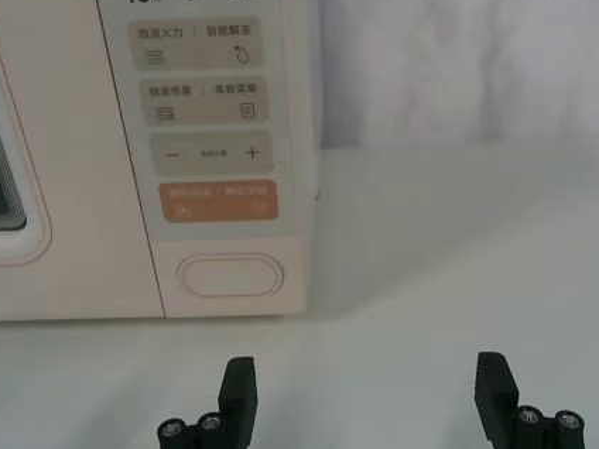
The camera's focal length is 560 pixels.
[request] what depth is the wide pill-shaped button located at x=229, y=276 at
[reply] Roughly 30.1 centimetres
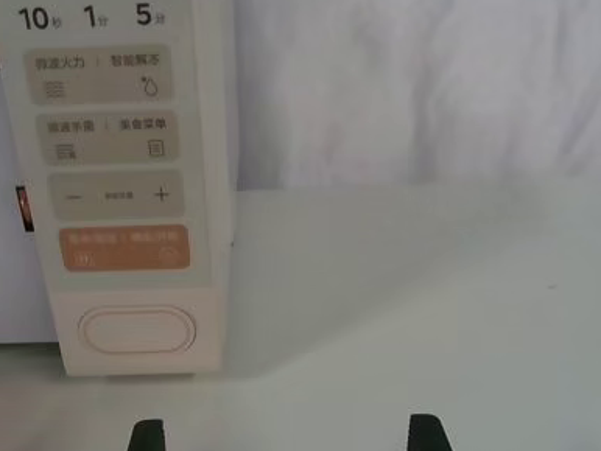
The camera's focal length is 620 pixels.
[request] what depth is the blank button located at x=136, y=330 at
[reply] Roughly 30.1 centimetres
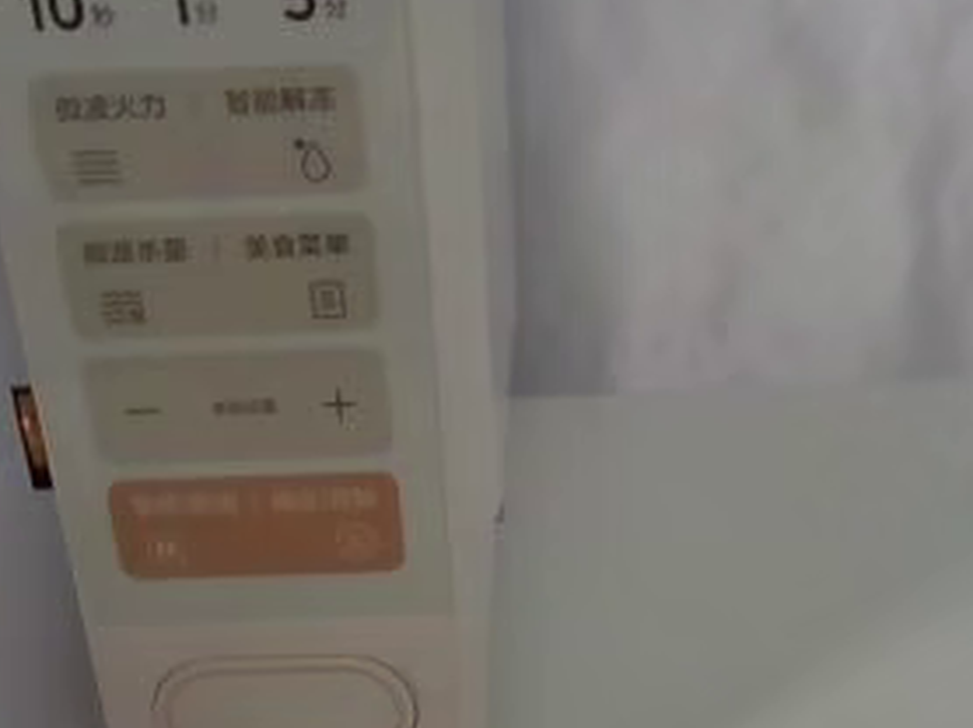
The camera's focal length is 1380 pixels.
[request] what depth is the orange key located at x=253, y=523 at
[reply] Roughly 27.8 centimetres
